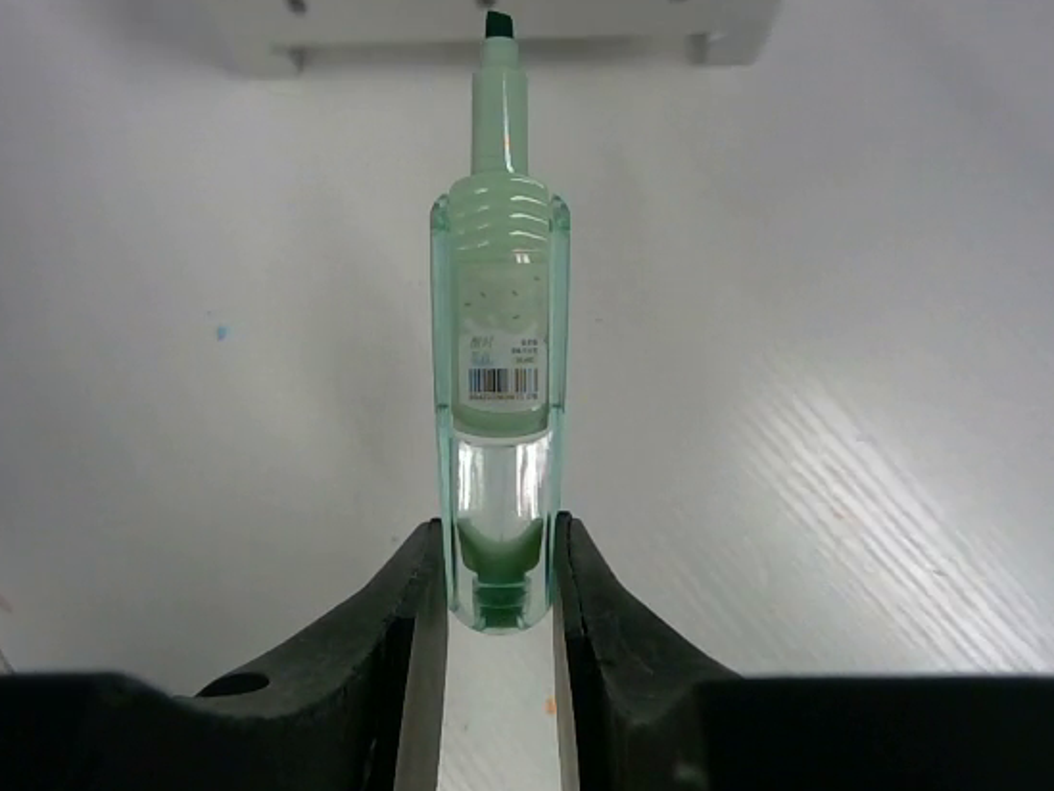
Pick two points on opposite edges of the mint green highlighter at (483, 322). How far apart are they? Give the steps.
Real size: about 2.6 cm
Edge pixels: (432, 322), (567, 322)
Size in the image = 567 - 432 = 135 px
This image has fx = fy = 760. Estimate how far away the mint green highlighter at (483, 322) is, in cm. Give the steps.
Depth = focal length * real size / size in the image = 760 * 2.6 / 135 = 14.6 cm
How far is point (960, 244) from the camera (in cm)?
26.8
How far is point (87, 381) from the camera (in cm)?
28.0
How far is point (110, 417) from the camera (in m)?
0.278
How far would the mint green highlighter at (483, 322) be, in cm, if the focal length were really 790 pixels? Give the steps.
Depth = focal length * real size / size in the image = 790 * 2.6 / 135 = 15.2 cm
